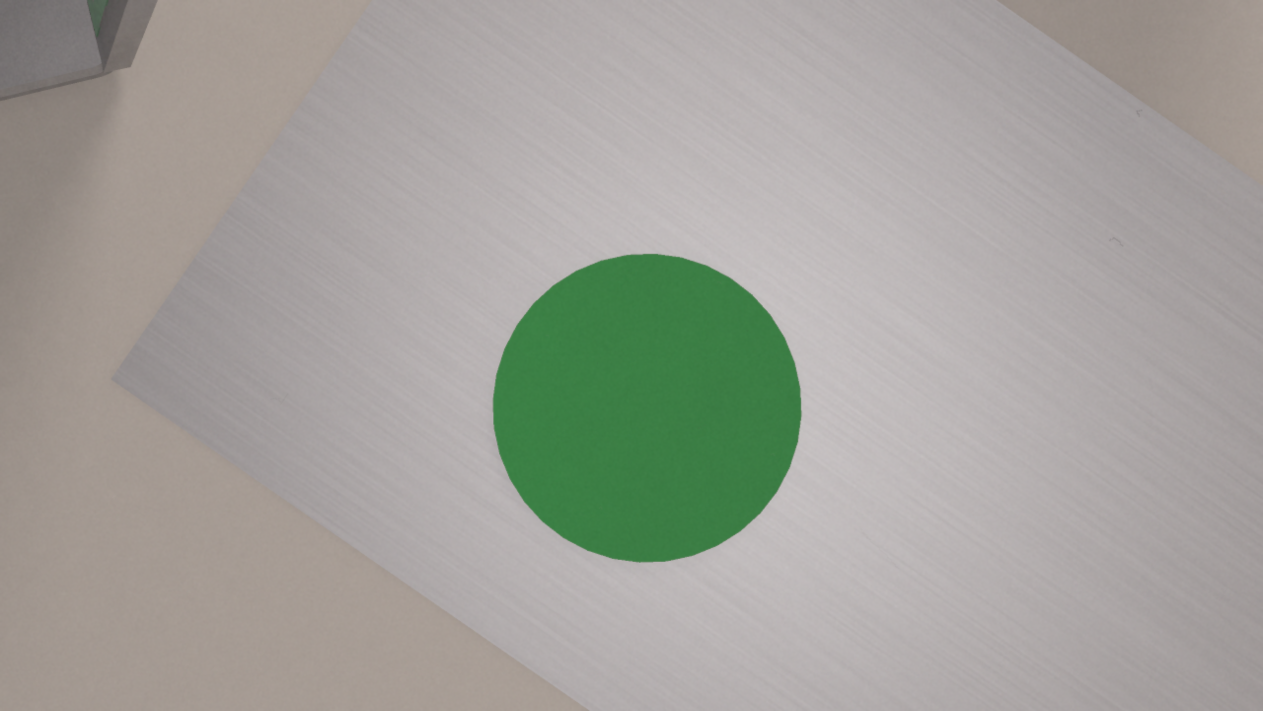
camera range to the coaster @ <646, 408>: 790 millimeters.
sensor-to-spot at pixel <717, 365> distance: 790 millimeters.
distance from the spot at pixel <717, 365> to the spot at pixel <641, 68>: 90 millimeters.
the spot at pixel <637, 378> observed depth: 790 millimeters.
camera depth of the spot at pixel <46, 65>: 781 millimeters.
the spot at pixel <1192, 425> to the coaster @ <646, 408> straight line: 160 millimeters.
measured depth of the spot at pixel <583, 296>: 790 millimeters.
